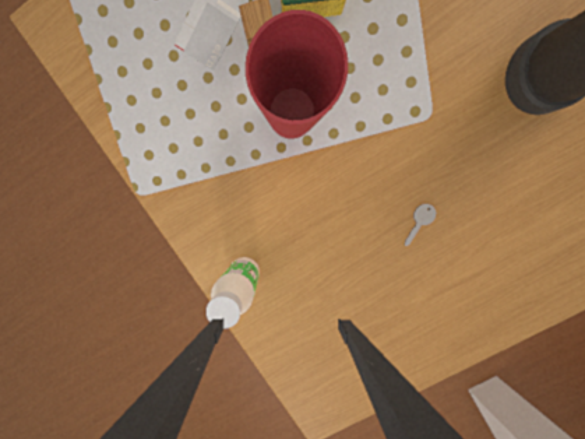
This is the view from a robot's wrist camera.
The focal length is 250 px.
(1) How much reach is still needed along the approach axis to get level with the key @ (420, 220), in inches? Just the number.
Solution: 7.7
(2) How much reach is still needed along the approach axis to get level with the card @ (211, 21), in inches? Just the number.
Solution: 7.9
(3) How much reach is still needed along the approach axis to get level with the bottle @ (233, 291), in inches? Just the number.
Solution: 3.8
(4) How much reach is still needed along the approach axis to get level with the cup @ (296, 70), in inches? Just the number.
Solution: 6.4
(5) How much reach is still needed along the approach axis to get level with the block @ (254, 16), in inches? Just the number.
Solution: 6.7
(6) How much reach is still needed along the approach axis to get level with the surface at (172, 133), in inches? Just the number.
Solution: 8.0
